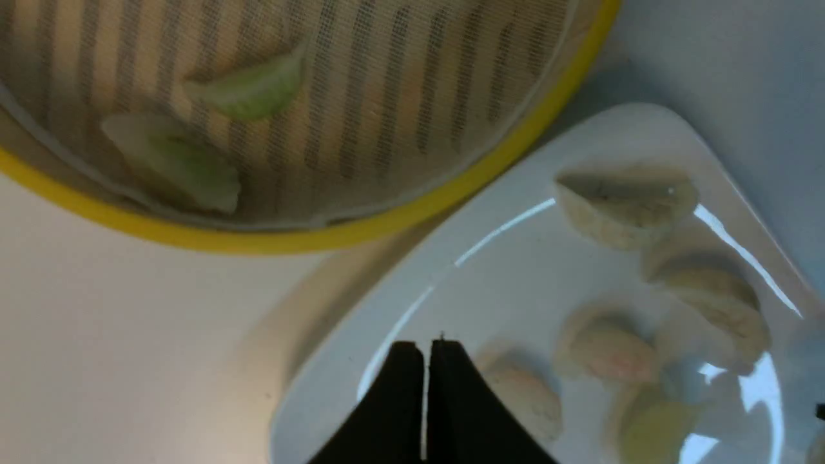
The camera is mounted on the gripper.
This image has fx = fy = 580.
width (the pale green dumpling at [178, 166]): 0.026 m.
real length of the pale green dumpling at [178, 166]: 0.055 m.
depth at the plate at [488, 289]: 0.258 m.
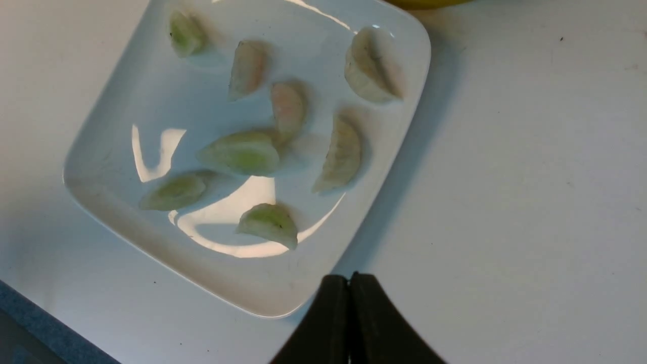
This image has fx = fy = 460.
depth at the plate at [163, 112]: 0.369 m.
